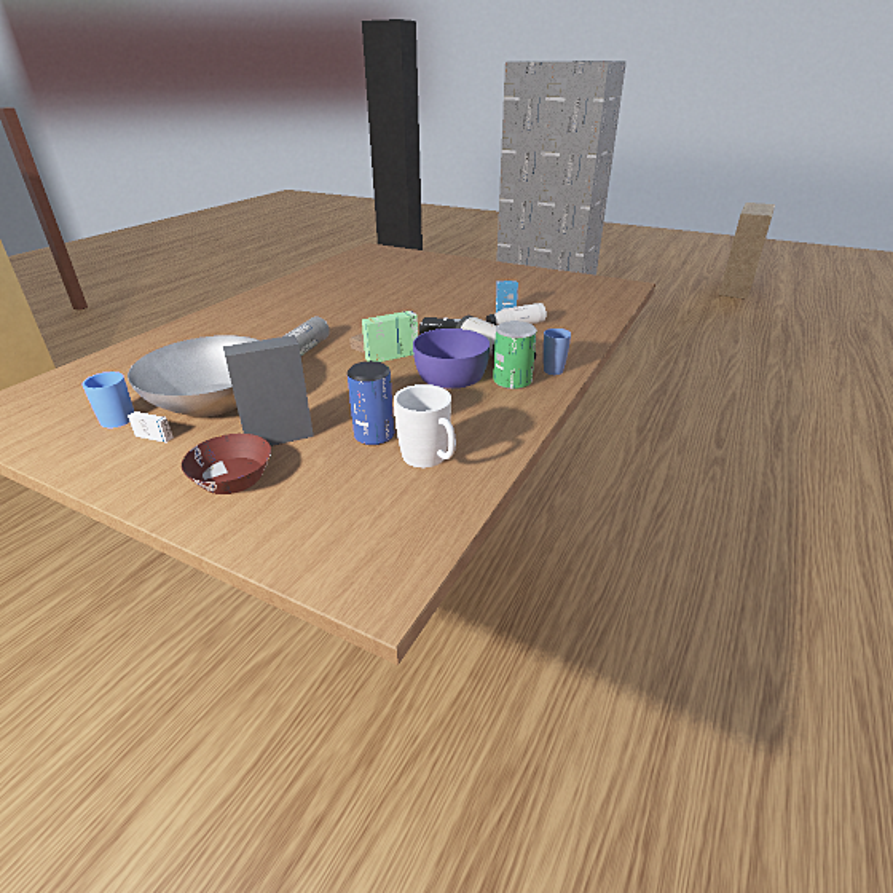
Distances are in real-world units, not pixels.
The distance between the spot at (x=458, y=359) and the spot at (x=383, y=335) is 20.0 cm.
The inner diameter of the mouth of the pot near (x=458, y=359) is 14.3 cm.
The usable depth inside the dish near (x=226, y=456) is 3.3 cm.
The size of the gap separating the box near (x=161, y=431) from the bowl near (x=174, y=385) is 1.8 cm.
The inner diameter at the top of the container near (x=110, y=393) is 5.6 cm.
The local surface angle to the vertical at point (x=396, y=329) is 0 deg.
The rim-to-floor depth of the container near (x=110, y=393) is 6.8 cm.
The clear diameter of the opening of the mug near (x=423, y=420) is 7.6 cm.
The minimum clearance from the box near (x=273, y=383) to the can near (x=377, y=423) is 6.7 cm.
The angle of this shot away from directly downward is 56 deg.
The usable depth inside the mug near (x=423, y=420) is 9.3 cm.
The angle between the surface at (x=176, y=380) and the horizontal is 41 deg.
